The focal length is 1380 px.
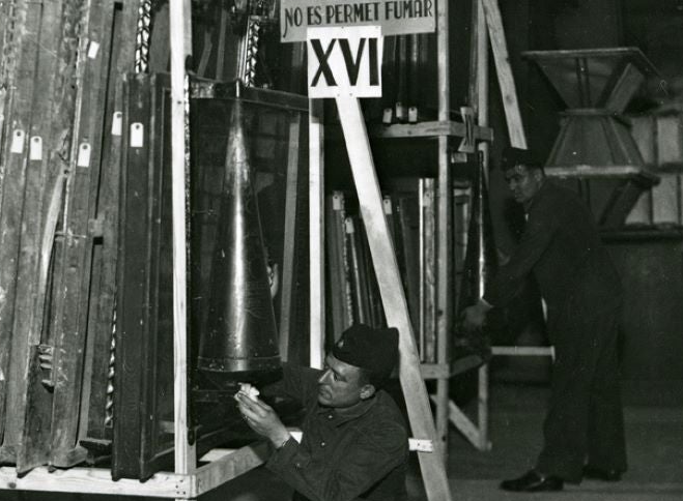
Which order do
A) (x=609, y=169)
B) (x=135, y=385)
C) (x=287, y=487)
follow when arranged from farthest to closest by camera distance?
(x=609, y=169)
(x=287, y=487)
(x=135, y=385)

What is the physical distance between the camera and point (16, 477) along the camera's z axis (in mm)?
4546

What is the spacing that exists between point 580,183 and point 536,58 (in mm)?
1384

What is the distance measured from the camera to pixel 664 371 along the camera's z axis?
11.4 meters

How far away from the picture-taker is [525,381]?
1150 cm

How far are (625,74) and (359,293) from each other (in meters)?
4.28

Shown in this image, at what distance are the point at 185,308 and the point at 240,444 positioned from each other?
3.18 feet

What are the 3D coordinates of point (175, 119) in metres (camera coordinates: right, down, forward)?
(-0.53, -0.42, 4.41)

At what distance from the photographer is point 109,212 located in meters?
4.50

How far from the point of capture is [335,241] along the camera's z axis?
7546 millimetres

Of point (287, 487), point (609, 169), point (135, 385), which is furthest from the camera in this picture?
point (609, 169)

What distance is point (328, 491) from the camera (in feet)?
15.2

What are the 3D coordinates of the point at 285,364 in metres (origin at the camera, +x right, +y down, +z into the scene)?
(-0.21, 0.43, 5.15)

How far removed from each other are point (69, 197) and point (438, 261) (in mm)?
3634

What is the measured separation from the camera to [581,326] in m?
7.79

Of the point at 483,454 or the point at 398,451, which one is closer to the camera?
the point at 398,451

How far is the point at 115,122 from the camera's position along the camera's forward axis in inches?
176

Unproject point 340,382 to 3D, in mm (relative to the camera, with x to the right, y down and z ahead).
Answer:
(-5, 454, 4774)

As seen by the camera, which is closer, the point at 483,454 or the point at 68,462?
the point at 68,462

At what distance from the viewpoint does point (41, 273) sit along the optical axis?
4.53m

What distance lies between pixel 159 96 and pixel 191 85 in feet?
0.67

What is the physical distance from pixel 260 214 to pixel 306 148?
505 millimetres
